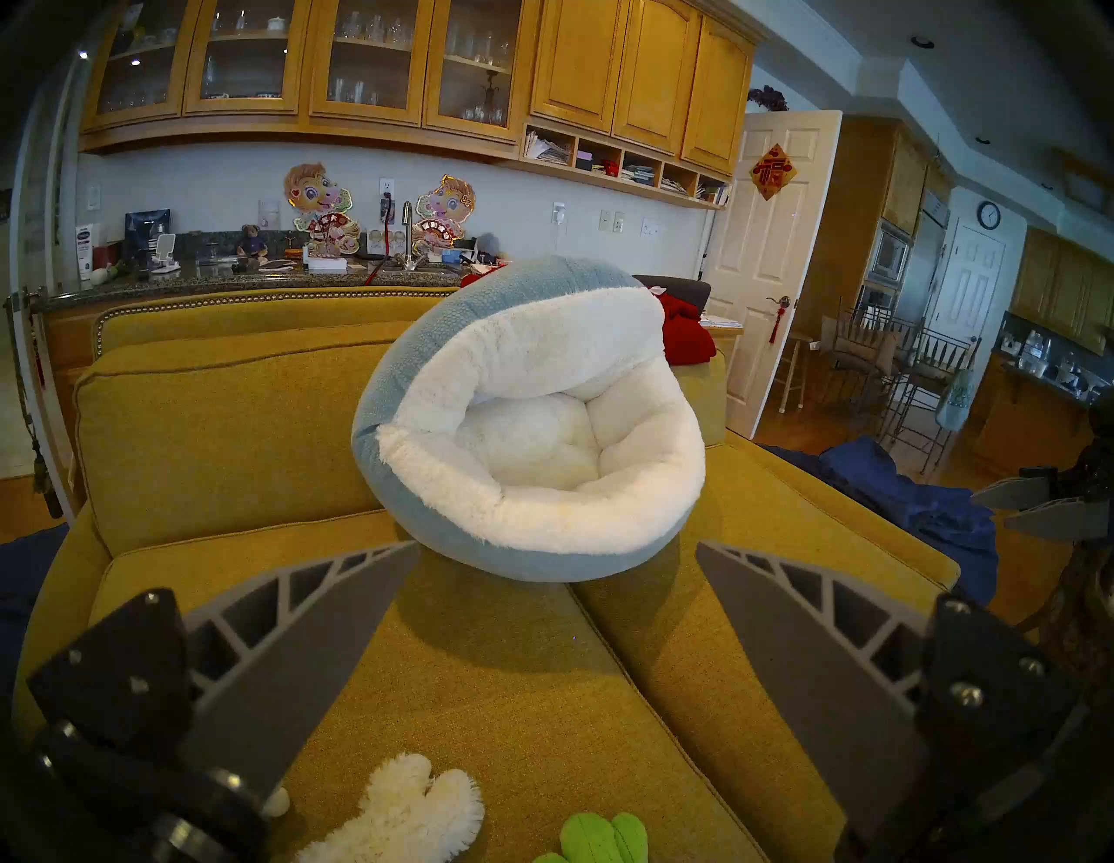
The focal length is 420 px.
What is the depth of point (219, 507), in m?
0.525
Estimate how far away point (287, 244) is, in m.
1.655
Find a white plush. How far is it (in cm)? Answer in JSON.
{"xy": [547, 429], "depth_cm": 63.9}
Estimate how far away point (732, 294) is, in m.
2.688
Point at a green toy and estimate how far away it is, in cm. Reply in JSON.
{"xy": [589, 837], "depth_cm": 25.3}
